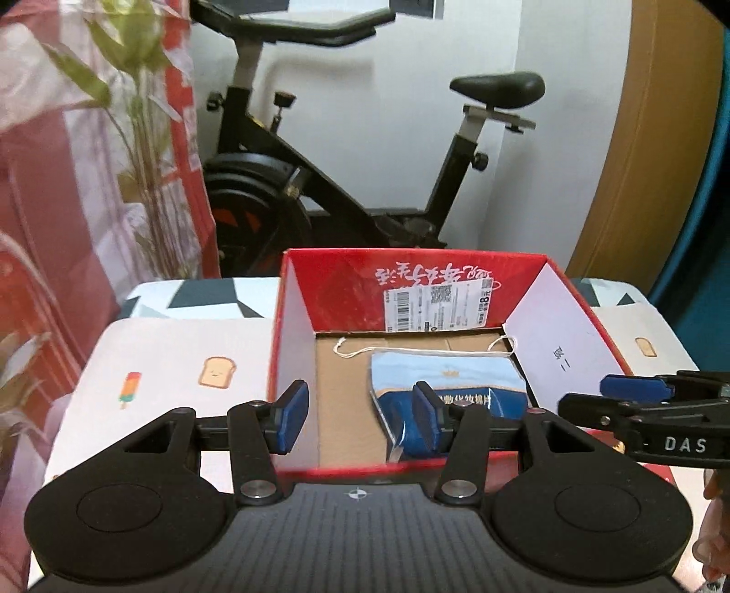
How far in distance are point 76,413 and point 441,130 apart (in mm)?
1174

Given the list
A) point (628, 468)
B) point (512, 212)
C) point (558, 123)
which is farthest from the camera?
point (512, 212)

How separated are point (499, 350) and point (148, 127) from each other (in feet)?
2.093

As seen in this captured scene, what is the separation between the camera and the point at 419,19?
75.2cm

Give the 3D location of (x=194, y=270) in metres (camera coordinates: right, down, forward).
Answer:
(-0.356, -0.081, 0.676)

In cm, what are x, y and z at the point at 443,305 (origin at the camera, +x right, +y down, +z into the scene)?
(9.8, -0.2, 38.8)

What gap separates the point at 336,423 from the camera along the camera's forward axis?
0.325 meters

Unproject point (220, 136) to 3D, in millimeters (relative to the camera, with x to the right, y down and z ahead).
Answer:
(-342, -424, 719)

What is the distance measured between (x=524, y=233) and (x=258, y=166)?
0.791 metres

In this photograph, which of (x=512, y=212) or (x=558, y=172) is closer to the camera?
(x=558, y=172)

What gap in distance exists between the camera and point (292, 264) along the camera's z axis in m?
0.337

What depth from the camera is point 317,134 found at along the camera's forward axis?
0.991m

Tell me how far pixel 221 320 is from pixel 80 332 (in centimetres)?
20.4

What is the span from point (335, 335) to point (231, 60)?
36.75 inches

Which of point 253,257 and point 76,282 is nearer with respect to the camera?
point 76,282

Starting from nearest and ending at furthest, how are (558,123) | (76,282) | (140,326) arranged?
(76,282) < (140,326) < (558,123)

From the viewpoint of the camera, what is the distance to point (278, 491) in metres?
0.060

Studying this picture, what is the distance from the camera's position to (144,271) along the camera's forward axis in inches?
19.78

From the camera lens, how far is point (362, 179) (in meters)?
1.099

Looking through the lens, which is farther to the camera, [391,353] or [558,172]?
[558,172]

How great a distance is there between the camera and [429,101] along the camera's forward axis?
93.1 cm

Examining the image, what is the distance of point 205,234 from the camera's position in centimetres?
71.7

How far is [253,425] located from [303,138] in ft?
3.566
